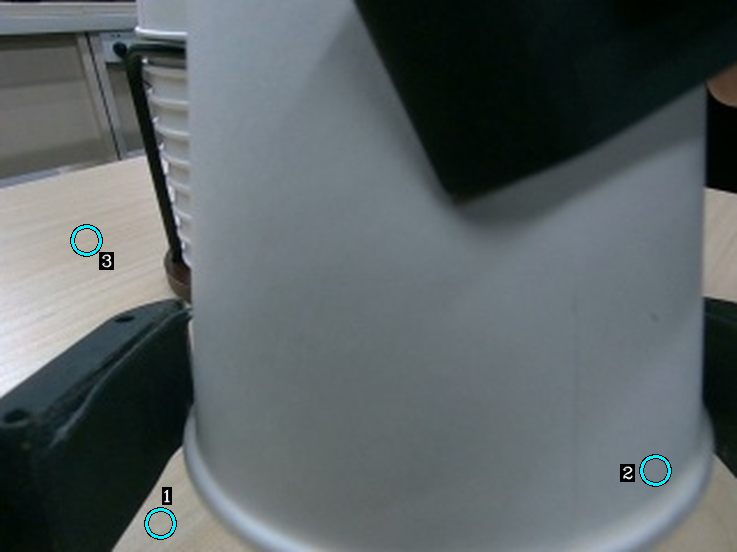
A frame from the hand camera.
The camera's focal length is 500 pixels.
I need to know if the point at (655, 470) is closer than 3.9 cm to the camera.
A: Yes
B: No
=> B
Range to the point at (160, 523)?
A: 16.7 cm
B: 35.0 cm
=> A
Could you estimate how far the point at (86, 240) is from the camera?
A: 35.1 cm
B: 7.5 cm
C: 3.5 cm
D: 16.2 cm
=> A
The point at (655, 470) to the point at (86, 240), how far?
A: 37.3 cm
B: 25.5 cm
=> A
